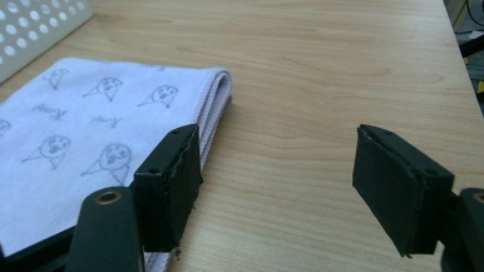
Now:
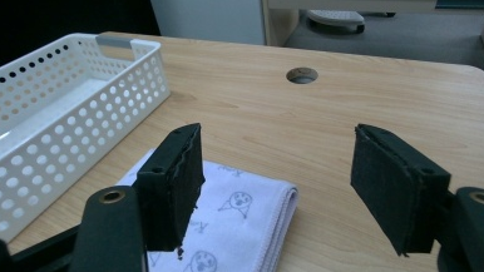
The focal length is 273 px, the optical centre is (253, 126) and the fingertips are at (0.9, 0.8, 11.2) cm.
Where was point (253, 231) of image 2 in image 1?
[176, 118]
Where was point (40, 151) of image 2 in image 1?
out of view
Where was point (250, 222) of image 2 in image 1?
[173, 110]
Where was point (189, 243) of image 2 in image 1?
[99, 139]
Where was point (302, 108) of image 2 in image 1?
[244, 17]
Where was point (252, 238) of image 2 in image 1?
[175, 123]
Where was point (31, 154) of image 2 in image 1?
out of view
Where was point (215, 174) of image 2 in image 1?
[135, 72]
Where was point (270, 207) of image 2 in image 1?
[196, 92]
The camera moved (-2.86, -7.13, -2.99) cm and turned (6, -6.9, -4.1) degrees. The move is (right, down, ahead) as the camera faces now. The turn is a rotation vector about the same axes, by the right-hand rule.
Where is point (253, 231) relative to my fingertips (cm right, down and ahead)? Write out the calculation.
Match in image 1: (176, 118)
Lens distortion: small
Corrected for the turn = (176, 118) rotated by (-6, 6.9, 4.1) degrees = (210, 142)
Disparity in y = 142 - 231 = -89 px
Pixels from centre = 142 - 126 = 16 px
Depth = (focal length * move down - pixels from centre * move ahead) / disparity = (273 * (-7.13) - 16 * (-2.99)) / (-89) = (-1946.49 - (-47.84)) / (-89) = -1898.65 / (-89) = 21.3 cm
Right of the camera = (x - centre x) * depth / focal length = (253 - 253) * 21.3 / 273 = 0.0 cm
Down from the camera = (y - centre y) * depth / focal length = (231 - 126) * 21.3 / 273 = 8.2 cm
Offset = (right, down, depth) - fingertips = (0.0, 8.2, 21.3) - (0.9, 0.8, 11.2) = (-0.9, 7.4, 10.1) cm
Between the fingers? no
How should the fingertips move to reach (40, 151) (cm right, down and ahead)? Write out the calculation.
Match in image 1: out of view, so can't triangulate
Estimated depth ~ 26.8 cm
Right of the camera ~ -21.1 cm
Down from the camera ~ 2.5 cm
Offset = (right, down, depth) - fingertips = (-21.1, 2.5, 26.8) - (0.9, 0.8, 11.2) = (-22.0, 1.7, 15.6) cm
Between the fingers? no
